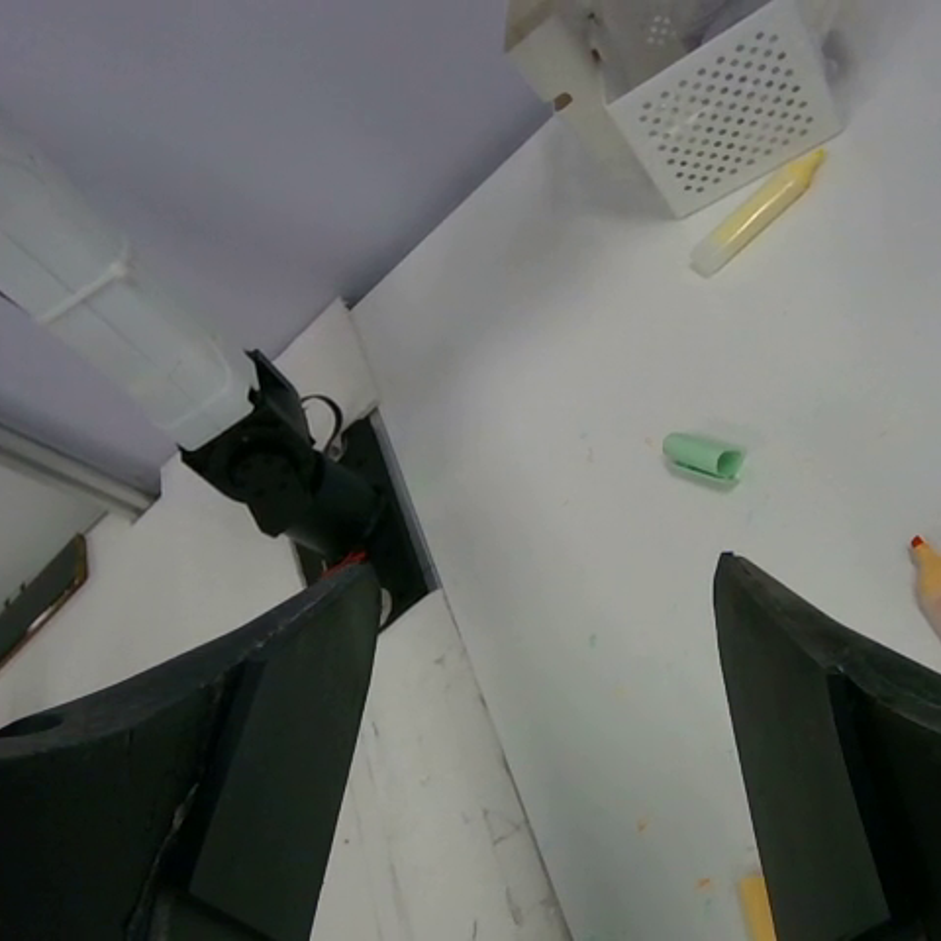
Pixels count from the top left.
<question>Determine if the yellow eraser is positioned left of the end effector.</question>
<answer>No.</answer>
